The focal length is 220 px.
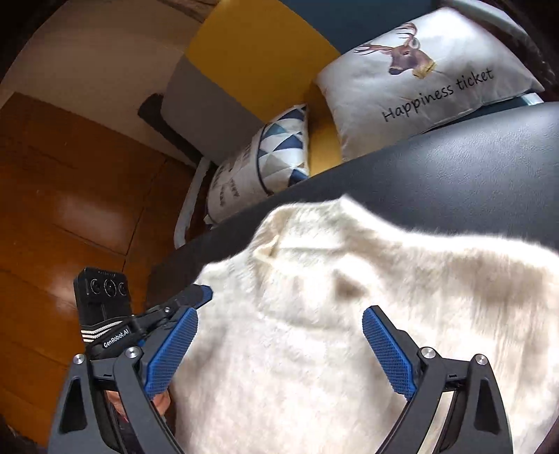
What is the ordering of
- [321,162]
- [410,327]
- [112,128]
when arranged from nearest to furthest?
[410,327] → [321,162] → [112,128]

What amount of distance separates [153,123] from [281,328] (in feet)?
3.90

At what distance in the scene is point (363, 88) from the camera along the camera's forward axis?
33.4cm

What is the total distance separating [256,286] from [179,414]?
0.29 meters

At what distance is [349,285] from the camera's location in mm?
141

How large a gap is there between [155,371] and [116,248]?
1307mm

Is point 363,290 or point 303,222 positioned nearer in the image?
point 363,290

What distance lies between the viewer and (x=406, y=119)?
1.014 ft

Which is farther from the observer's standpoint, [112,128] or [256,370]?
[112,128]

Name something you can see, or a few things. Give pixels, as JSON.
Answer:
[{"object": "black leather bench", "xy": [472, 168]}]

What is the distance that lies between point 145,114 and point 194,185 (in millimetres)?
538

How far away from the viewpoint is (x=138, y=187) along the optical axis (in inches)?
45.31

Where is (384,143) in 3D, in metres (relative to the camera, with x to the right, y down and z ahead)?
(0.218, -0.206, 0.365)

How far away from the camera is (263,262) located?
0.710ft

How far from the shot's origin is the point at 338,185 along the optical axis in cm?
20.5

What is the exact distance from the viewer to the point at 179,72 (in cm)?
55.1

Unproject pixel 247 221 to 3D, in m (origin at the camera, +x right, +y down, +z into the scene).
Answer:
(-0.045, -0.035, 0.320)

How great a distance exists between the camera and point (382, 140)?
0.36 m
